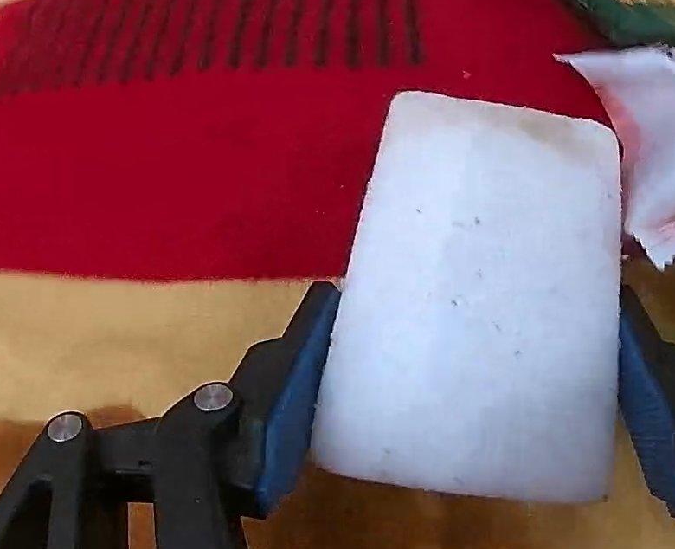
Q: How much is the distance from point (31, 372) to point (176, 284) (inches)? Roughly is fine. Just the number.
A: 2
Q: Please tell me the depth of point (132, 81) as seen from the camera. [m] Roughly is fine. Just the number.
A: 0.16
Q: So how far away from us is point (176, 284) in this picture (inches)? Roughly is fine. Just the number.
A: 5
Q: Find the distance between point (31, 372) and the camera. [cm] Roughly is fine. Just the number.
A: 13
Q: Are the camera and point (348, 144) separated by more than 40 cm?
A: no
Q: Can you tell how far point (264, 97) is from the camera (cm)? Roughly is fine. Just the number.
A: 16
